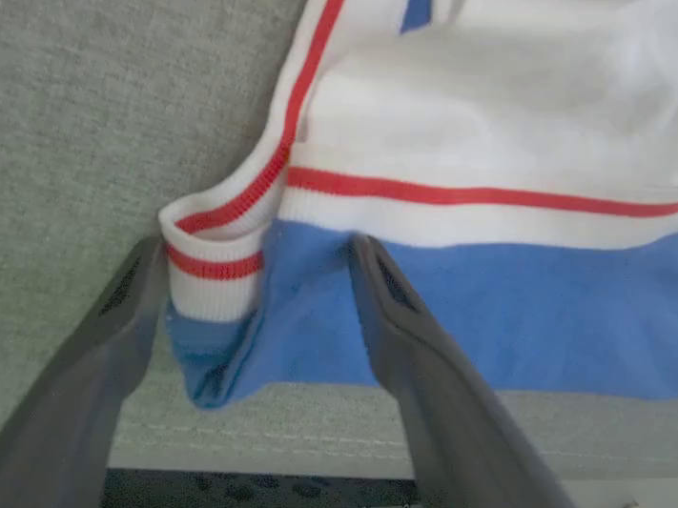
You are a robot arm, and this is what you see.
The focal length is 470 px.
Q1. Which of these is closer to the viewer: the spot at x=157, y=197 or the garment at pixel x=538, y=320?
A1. The spot at x=157, y=197

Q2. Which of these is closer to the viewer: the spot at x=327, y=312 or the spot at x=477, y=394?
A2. The spot at x=477, y=394

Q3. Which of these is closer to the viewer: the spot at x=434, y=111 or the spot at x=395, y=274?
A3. The spot at x=395, y=274

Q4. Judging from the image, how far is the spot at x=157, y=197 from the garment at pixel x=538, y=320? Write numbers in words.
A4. Five inches

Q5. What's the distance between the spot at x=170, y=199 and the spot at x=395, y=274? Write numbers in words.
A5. Two inches

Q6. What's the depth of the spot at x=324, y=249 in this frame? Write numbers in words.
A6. Four inches

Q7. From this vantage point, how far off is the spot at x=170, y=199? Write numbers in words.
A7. Four inches

